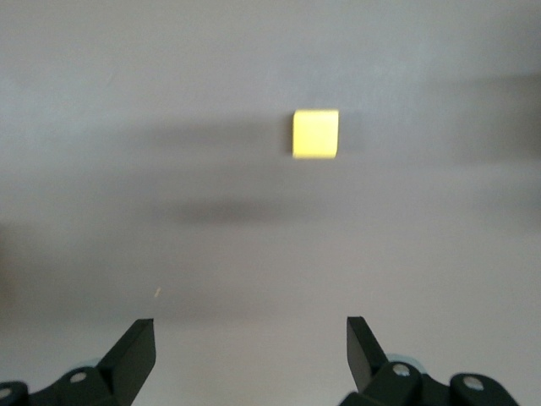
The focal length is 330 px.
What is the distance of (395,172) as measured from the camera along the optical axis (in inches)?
16.52

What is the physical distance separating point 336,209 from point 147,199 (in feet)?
0.837

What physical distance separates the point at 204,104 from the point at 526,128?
0.398m

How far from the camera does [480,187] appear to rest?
1.374ft

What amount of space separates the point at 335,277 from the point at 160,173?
27.9 centimetres

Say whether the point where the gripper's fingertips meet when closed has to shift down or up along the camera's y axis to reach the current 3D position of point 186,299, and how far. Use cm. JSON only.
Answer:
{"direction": "down", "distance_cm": 8.1}

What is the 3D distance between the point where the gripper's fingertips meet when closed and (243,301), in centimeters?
32.7

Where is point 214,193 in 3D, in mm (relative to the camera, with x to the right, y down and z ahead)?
(-78, -15, 438)

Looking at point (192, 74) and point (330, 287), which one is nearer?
point (192, 74)

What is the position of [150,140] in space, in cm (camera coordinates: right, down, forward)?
(-15.9, -8.3, 42.4)

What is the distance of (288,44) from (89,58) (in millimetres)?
247

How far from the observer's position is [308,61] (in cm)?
39.0

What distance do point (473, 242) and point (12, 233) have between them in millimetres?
648

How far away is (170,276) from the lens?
1.553 feet

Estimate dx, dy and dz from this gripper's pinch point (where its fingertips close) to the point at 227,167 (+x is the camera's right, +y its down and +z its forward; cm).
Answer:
(-4.8, -10.7, 26.4)

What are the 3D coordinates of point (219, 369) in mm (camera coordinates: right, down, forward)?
(-84, 260, 512)

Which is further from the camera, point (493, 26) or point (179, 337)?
point (179, 337)

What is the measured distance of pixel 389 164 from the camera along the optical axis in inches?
16.43

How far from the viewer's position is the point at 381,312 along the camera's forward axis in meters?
0.472

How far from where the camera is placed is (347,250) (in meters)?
0.450

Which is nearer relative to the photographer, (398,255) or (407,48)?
(407,48)

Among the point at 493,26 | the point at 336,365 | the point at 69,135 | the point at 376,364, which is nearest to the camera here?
the point at 376,364

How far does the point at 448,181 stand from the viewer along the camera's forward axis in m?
0.419

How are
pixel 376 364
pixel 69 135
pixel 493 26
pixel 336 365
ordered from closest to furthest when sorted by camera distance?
pixel 376 364 → pixel 493 26 → pixel 69 135 → pixel 336 365

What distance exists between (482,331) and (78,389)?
0.539 meters

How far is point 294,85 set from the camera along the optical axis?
1.308 feet

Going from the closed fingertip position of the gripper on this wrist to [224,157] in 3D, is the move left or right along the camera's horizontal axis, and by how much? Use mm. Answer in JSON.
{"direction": "left", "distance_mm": 52}
